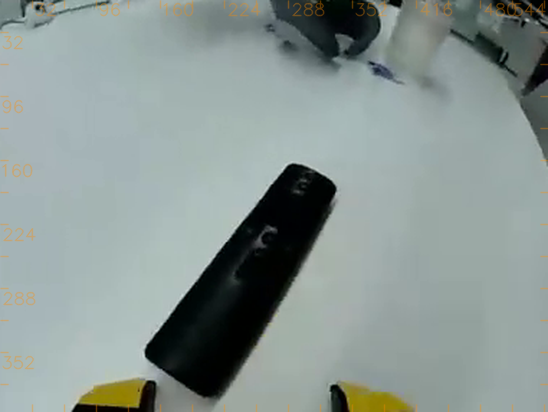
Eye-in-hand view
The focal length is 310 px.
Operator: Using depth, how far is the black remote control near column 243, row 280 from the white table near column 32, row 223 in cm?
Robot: Roughly 14.3 cm.
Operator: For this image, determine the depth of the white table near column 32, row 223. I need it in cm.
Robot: About 15.0 cm from the camera.
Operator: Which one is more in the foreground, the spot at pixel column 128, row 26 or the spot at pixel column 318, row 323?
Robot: The spot at pixel column 318, row 323 sits closer.
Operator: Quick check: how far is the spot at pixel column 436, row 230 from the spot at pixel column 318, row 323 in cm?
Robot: Approximately 13.4 cm.
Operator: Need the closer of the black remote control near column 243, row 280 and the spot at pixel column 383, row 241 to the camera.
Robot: The black remote control near column 243, row 280, it seems.
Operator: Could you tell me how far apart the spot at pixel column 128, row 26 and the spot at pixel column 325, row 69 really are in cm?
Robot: Close to 29.6 cm.
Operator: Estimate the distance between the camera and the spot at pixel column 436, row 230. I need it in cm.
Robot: About 22.2 cm.
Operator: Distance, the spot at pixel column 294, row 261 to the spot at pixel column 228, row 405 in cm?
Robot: About 8.4 cm apart.
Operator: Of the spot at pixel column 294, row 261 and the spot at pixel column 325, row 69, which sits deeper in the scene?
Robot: The spot at pixel column 325, row 69 is deeper.
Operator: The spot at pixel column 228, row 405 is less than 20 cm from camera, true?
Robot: yes
